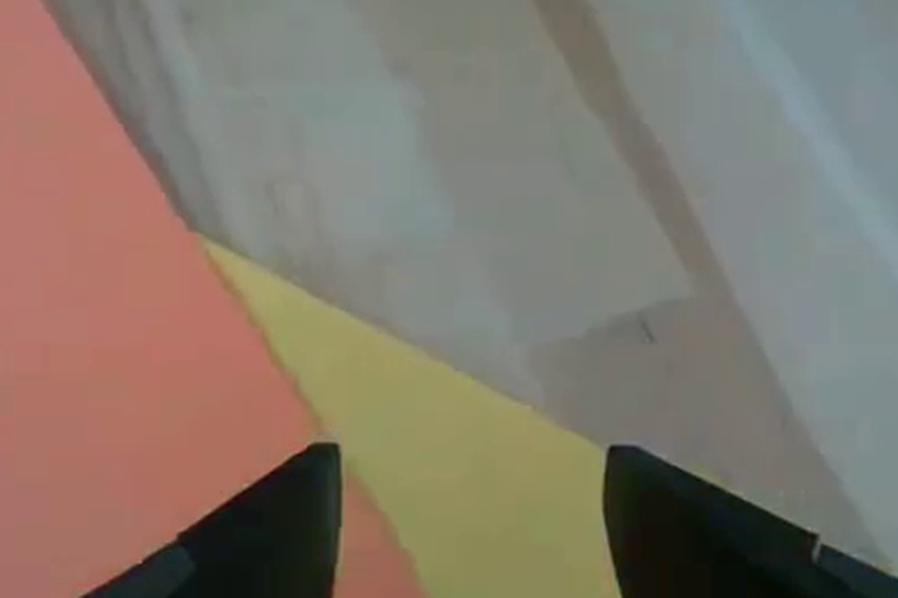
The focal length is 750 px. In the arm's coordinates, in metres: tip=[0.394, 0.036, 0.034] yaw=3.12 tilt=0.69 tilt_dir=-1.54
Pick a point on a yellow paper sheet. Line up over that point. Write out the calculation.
Yellow paper sheet: pixel (463, 512)
Where the gripper would land: (478, 516)
Error right in the image ≈ -0.003 m
Error up in the image ≈ 0.001 m
Image right, in the arm's axes = (cos(yaw), sin(yaw)) = (cos(3.12), sin(3.12)) = (-1.000, 0.022)
Image up, in the arm's axes = (-sin(yaw), cos(yaw)) = (-0.022, -1.000)
Move = error right × image right + error up × image up = -0.003 × (-1.000, 0.022) + 0.001 × (-0.022, -1.000) = (0.003, -0.001) m
Goal = tip + move = (0.394, 0.036) + (0.003, -0.001) = (0.397, 0.035) m
Length of the move = √(0.003² + (-0.001)²) = 0.003 m
Lined up before the move (within 0.02 m)? 0.003 < 0.02, so yes
